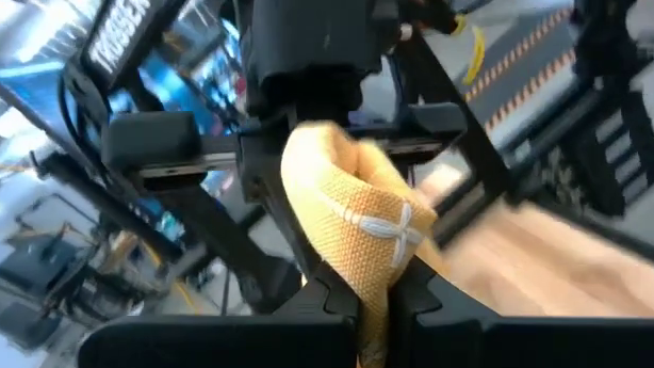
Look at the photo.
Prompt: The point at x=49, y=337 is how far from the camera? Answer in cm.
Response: 353.4 cm

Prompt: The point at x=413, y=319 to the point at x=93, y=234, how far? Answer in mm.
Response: 4504 mm

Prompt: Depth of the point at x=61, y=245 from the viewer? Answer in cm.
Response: 354.4 cm

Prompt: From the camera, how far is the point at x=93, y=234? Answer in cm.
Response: 374.2 cm

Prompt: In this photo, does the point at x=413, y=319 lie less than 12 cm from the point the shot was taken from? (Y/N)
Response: Y

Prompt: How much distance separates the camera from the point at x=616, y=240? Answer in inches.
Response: 13.8 in

